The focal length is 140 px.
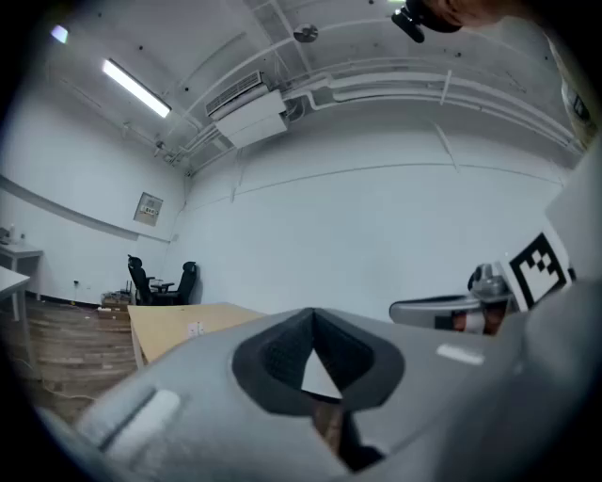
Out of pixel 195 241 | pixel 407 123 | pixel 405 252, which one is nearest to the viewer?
pixel 405 252

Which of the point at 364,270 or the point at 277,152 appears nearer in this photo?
the point at 364,270

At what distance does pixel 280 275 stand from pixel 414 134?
1967 millimetres

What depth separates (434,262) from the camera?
81.0cm

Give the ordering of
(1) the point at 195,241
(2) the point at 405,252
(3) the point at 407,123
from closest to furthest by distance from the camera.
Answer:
(2) the point at 405,252 < (3) the point at 407,123 < (1) the point at 195,241

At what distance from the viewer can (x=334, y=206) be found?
1.20 metres

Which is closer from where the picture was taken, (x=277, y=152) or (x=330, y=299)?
(x=330, y=299)

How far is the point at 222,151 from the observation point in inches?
81.02

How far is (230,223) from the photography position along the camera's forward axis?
164.7 cm

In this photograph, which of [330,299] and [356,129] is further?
[356,129]

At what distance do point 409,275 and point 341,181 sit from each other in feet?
3.15

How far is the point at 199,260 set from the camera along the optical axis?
1.74 meters

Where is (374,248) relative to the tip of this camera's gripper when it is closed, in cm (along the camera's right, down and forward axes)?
(51.7, 1.1, 88.8)

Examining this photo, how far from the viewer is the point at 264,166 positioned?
1.69 meters

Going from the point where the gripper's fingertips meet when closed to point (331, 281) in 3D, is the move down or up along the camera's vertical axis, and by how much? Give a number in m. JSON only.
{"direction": "down", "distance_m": 0.265}

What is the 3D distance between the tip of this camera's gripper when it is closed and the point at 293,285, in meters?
1.10

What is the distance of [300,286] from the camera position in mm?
1131

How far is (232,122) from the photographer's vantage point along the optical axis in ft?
4.28

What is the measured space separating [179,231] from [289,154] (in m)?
2.47

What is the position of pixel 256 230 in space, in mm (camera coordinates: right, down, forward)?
(-510, -99, 1457)

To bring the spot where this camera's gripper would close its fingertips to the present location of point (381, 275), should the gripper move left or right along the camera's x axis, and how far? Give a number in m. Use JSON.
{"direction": "right", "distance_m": 0.545}

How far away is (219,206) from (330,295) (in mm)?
1864

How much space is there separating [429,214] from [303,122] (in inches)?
75.26

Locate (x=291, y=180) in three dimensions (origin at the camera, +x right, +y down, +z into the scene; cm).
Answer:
(-14.4, -63.6, 145.4)

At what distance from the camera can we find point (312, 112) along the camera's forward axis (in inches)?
63.40

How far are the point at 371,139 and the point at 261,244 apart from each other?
1566 millimetres

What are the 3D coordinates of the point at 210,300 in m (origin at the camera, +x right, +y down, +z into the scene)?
(-1.165, 0.759, 1.490)
